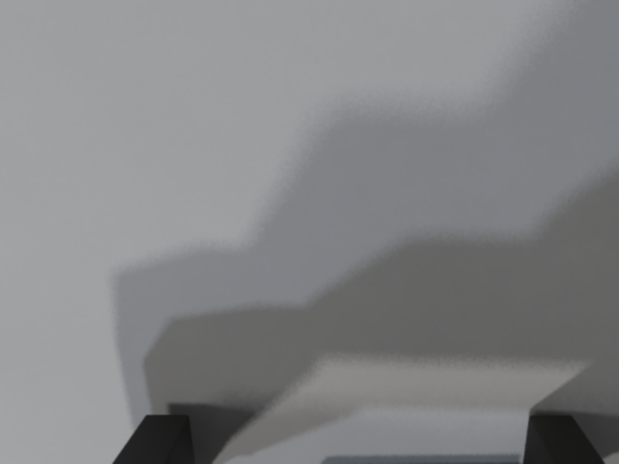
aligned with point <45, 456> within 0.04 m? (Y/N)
N
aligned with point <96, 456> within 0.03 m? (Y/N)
N
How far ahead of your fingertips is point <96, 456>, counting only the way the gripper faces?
6 mm
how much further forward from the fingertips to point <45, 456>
6 mm
